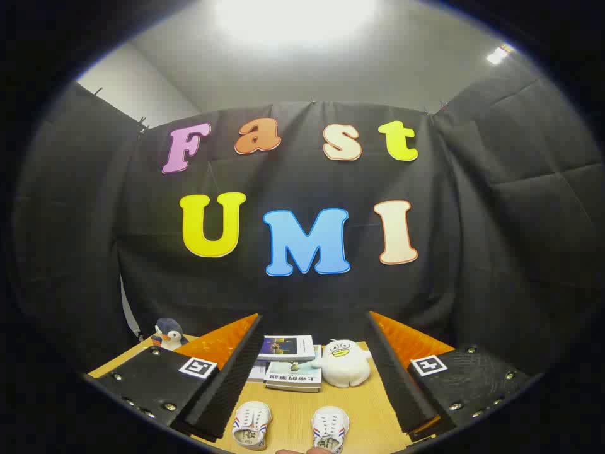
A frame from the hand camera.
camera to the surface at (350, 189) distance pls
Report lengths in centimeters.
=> Around 84.2 cm.
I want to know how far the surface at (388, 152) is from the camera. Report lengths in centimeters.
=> Roughly 84.6 cm.
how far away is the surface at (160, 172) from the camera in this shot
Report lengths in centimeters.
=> 89.2 cm from the camera.
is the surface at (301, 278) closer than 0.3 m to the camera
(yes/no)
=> No
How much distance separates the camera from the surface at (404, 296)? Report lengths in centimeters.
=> Looks like 78.4 cm.
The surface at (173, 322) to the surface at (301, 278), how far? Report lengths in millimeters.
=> They're about 544 mm apart.
